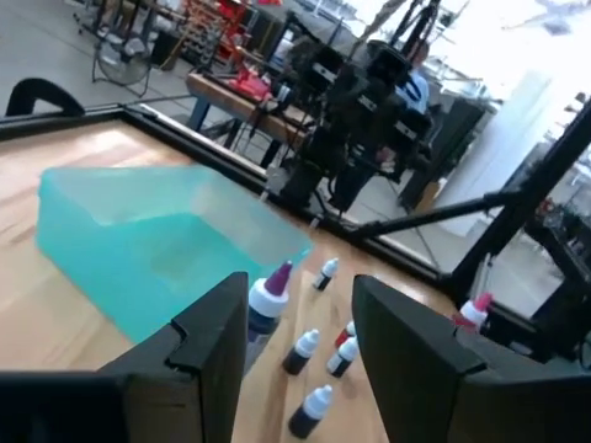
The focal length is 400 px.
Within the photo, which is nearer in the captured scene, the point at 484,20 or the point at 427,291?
the point at 427,291

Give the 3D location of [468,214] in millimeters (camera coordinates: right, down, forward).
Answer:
(322, -13, 766)

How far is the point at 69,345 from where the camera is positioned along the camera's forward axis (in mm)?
275

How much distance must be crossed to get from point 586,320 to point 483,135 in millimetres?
4422

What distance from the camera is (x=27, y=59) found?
139.29 inches

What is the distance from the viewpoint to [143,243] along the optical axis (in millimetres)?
432

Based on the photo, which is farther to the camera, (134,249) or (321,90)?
(321,90)

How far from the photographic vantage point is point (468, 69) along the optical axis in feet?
15.867

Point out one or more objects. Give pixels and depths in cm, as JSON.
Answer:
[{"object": "bottles", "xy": [269, 299], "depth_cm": 27.3}]

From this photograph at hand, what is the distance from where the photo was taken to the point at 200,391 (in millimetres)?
55

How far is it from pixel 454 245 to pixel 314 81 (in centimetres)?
429.6

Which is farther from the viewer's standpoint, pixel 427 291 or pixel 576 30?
pixel 576 30

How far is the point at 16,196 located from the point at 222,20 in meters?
5.596

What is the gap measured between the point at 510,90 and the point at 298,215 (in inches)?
192.50

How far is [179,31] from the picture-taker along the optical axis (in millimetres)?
5436

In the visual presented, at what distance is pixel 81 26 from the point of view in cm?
538.2

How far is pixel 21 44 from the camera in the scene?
3.775 meters

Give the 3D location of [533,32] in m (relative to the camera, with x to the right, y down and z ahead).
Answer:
(2.636, -2.099, 4.576)
